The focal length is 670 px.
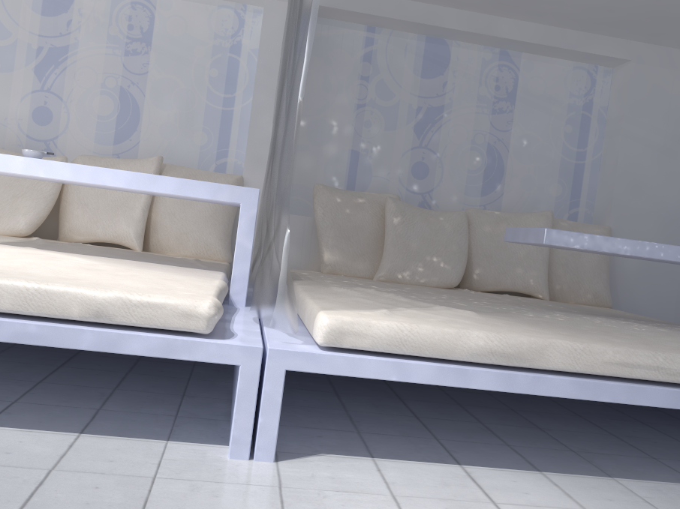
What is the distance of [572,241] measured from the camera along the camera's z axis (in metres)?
2.69

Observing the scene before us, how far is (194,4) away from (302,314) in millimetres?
2442

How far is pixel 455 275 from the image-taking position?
3582 millimetres

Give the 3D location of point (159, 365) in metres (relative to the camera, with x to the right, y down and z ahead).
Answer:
(-0.73, 0.45, 2.69)

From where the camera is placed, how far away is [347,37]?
12.9ft

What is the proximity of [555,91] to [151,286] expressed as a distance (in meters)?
3.14

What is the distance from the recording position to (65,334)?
165cm

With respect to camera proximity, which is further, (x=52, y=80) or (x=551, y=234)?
(x=52, y=80)

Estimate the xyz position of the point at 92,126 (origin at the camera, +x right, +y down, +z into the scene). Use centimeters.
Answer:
(-140, -73, 376)

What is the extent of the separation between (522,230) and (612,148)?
1582mm

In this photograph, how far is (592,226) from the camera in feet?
13.1

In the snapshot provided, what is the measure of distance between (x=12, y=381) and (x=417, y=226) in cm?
221

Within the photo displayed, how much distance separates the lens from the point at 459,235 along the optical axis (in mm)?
3720

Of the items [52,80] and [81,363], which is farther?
[52,80]

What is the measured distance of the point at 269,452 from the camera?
5.71ft

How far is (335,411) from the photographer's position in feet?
7.63

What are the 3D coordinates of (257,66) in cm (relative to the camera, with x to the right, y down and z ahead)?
(-46, -105, 368)

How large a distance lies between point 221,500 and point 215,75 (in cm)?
290

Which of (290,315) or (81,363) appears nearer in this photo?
(290,315)

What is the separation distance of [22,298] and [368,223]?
230 centimetres

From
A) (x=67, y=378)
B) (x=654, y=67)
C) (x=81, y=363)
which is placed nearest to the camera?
(x=67, y=378)

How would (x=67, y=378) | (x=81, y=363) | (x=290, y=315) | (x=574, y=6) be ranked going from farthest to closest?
(x=574, y=6)
(x=81, y=363)
(x=67, y=378)
(x=290, y=315)

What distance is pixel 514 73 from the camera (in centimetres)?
410
